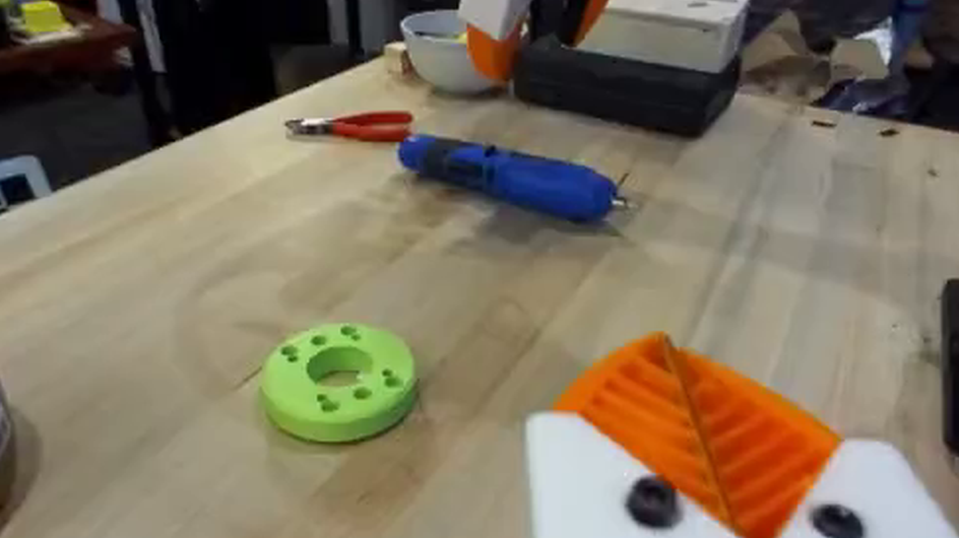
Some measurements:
estimated depth of the white bowl: 0.832 m
depth at the green disc @ 337,371: 0.433 m
the screwdriver @ 558,188 aperture needed: 0.041 m
